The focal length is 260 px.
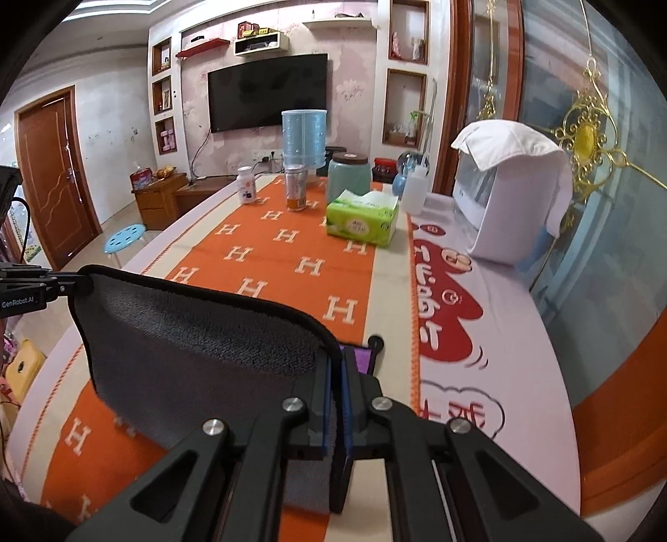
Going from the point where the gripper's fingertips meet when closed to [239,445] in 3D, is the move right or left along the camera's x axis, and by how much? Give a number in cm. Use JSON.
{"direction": "left", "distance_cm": 2.9}

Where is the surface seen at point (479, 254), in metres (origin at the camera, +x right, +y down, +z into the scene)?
(0.304, -0.068, 0.471)

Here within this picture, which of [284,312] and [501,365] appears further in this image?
[501,365]

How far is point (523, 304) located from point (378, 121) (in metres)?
1.777

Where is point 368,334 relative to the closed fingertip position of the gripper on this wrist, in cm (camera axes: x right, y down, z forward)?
(4.4, 2.7, 20.5)

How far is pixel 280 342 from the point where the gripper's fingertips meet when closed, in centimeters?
3.1

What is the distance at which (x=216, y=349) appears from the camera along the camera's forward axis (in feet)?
0.473

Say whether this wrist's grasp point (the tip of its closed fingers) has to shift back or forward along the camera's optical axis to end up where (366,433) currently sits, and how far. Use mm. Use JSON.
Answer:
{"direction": "back", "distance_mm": 62}

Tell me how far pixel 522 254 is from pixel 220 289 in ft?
1.973

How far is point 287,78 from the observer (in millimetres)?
1500

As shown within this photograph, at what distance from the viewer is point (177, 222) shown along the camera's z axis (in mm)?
590

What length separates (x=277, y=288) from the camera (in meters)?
0.398

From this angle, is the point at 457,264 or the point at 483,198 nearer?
the point at 483,198

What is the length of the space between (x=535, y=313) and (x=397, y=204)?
1.194 ft

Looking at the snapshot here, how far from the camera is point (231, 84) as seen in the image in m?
1.546

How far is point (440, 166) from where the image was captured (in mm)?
1323

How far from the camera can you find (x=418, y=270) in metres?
0.448

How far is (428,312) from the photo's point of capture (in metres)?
0.370

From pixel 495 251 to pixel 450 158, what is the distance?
1.072m

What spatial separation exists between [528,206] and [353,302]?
1.266ft

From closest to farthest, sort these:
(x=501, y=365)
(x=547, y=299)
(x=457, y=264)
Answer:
(x=501, y=365)
(x=457, y=264)
(x=547, y=299)

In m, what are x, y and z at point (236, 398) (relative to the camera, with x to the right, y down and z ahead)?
(-0.062, 0.070, 0.141)

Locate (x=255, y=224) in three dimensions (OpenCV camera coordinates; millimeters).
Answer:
(-187, -147, 567)

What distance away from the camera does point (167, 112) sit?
1677mm

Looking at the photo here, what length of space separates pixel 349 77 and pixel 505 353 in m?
2.086

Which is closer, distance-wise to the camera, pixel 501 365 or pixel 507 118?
pixel 501 365

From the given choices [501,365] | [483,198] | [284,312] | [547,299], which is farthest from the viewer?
[547,299]
